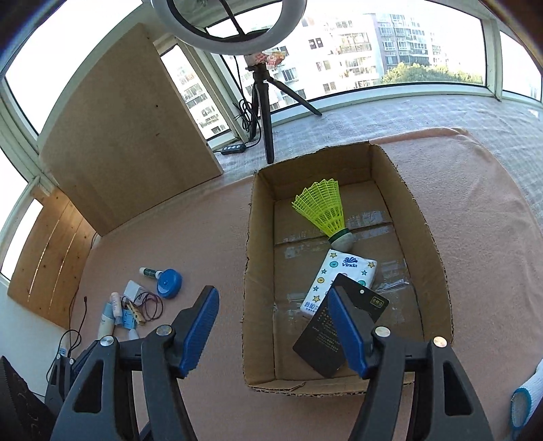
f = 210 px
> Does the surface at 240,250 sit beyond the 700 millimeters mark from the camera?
No
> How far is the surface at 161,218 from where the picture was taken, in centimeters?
43.7 centimeters
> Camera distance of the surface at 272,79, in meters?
0.321 meters
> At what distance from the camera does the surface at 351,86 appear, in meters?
0.410 meters
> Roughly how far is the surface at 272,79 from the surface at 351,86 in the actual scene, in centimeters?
23.7 centimeters
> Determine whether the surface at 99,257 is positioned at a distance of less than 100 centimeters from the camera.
Yes
